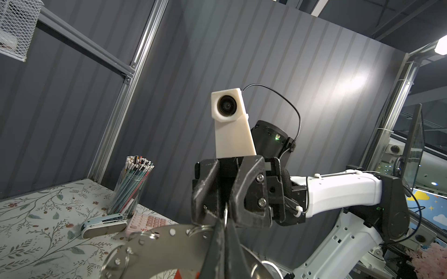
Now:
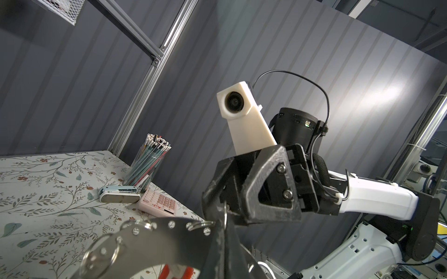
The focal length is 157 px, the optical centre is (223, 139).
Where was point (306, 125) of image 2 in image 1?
[277, 138]
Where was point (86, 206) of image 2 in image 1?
[66, 247]
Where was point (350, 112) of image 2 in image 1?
[323, 105]
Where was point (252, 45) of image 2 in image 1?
[223, 52]
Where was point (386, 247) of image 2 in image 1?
[364, 233]
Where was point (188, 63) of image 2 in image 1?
[162, 77]
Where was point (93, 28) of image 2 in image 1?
[51, 57]
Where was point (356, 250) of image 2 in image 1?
[339, 241]
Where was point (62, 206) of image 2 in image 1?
[38, 254]
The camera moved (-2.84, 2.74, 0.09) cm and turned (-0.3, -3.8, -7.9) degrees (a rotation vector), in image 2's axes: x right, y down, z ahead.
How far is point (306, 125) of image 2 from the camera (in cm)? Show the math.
In image 1: (277, 138)
Lens distortion: small
With the camera's turn undone = (277, 138) rotated by (0.3, 3.8, 7.9) degrees = (289, 145)
Disparity in y = 145 − 125 = 20 px
Pixels from centre = 145 − 139 = 6 px
Depth = (focal length × move down − pixels from centre × move ahead) / disparity = (157 × 2.74 − 6 × 0.09) / 20 = (430.18 − 0.54) / 20 = 429.64 / 20 = 21.5 cm
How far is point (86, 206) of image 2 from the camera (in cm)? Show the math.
In image 1: (66, 247)
Lens distortion: small, but non-square pixels can throw off triangulation
Estimated depth ≈ 39.4 cm
